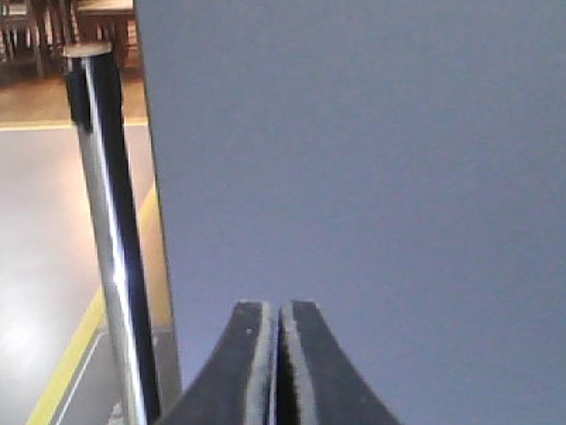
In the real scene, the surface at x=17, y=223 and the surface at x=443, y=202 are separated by 2.252 metres, point to point.
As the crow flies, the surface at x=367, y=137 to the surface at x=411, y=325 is 0.160 metres.
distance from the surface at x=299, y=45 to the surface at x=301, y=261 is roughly 0.166 metres
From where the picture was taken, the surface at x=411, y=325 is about 0.557 metres away.
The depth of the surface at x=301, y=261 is 0.536 metres.
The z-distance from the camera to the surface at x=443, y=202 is 0.515 metres.
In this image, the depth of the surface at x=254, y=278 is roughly 0.543 metres.
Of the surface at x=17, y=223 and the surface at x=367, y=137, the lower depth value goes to the surface at x=367, y=137.
